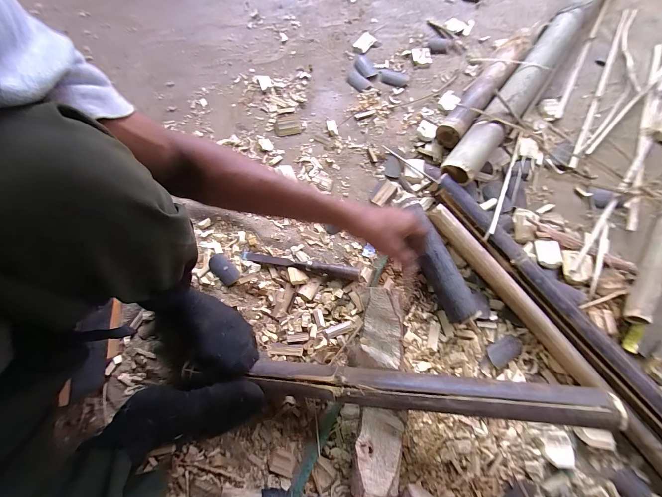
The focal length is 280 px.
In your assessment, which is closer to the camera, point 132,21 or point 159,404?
point 159,404

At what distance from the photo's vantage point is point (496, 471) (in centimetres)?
48.0

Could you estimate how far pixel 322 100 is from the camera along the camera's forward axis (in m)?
0.701

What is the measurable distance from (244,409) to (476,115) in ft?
2.410

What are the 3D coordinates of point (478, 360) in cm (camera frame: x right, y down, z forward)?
(27.8, 21.2, 52.8)

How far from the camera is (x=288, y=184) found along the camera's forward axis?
0.362 metres

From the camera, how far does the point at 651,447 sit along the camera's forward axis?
0.458 m

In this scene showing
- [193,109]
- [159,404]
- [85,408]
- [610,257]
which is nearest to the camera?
[159,404]

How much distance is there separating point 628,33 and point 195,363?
133.6cm

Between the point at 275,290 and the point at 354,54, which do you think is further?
the point at 354,54

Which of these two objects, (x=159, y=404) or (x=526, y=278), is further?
(x=526, y=278)

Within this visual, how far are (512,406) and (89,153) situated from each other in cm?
53.6

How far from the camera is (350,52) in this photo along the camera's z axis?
74.1cm

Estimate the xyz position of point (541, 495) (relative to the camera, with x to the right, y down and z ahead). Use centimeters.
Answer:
(35.4, 41.6, 47.1)

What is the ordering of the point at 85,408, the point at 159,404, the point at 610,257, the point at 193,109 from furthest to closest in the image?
1. the point at 193,109
2. the point at 610,257
3. the point at 85,408
4. the point at 159,404

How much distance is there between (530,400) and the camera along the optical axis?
39.7 cm

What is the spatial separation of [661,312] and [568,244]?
0.688 ft

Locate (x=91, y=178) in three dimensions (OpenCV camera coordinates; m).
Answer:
(-0.133, -0.039, 0.155)

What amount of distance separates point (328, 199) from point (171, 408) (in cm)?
40.8

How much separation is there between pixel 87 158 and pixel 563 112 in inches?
36.54

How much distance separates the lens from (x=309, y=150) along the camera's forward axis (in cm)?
66.2

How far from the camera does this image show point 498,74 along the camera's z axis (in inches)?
26.29

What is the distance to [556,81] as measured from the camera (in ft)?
2.323
